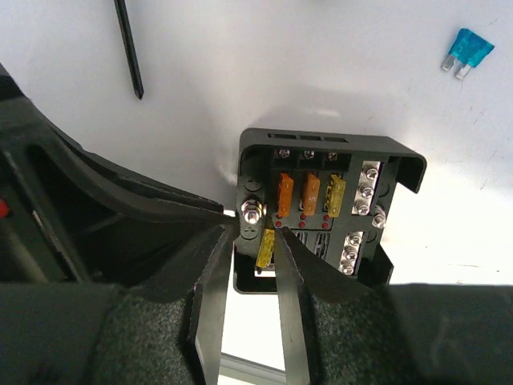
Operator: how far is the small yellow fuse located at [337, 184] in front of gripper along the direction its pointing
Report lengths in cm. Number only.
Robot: 1.6
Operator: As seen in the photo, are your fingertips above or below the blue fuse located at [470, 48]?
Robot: below
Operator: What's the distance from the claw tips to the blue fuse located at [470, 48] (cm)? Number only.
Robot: 14.2
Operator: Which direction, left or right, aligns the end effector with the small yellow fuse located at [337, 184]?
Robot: right
